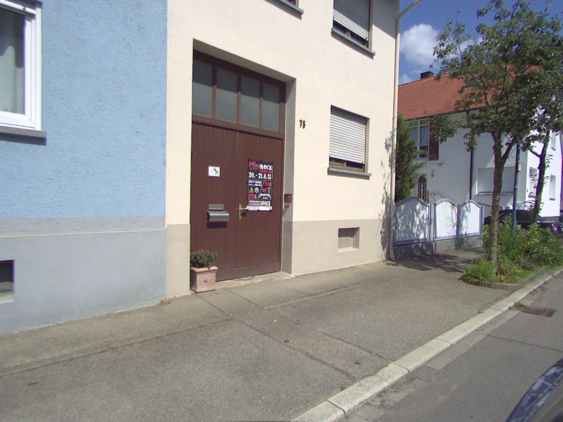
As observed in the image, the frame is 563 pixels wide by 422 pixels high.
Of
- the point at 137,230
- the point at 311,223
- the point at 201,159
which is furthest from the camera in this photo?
the point at 311,223

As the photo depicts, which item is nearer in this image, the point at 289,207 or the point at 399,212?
the point at 289,207

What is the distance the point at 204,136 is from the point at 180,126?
1.97 ft

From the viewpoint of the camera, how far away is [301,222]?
260 inches

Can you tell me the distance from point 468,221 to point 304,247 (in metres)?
8.48

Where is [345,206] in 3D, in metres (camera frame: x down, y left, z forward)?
(-0.10, -1.37, 7.58)

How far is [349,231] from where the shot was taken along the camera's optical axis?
7939mm

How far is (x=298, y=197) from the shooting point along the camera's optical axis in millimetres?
6536

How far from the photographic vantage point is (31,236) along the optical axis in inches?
139

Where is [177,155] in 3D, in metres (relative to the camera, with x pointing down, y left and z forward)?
(-0.73, 1.44, 4.75)

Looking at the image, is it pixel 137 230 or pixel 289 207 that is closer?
pixel 137 230

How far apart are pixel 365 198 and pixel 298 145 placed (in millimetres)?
2455

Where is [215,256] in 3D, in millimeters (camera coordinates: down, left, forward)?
(656, 995, 5242)

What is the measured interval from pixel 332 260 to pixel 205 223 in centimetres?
307

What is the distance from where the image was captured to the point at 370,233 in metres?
8.32

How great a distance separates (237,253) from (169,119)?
2382mm

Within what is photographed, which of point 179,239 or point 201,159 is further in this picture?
point 201,159

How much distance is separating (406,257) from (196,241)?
605 cm

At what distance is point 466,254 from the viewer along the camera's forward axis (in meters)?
10.4

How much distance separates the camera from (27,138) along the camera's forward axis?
3.54m

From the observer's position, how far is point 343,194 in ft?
24.7

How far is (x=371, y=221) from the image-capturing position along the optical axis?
326 inches

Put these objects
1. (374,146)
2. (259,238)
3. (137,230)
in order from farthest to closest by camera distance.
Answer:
(374,146) > (259,238) > (137,230)
